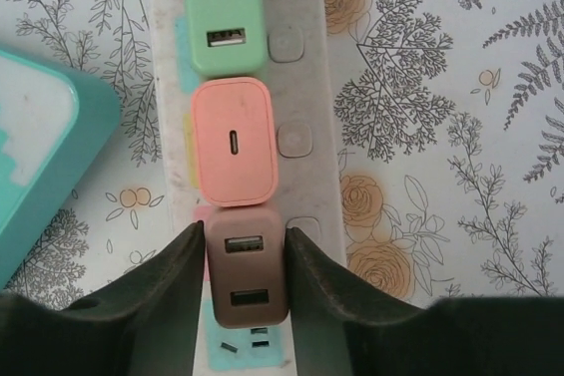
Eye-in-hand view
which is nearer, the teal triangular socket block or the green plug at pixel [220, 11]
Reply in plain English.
That's the green plug.

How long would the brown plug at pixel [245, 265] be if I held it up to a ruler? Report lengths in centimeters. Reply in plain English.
It's about 4.0cm long.

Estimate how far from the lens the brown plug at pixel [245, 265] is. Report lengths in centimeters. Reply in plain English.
Roughly 12.8cm.

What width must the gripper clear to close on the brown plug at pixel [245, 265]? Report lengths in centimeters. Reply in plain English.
The brown plug at pixel [245, 265]: about 2.5cm.

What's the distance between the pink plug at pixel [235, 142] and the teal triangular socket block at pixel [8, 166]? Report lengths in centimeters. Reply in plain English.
approx 10.1cm

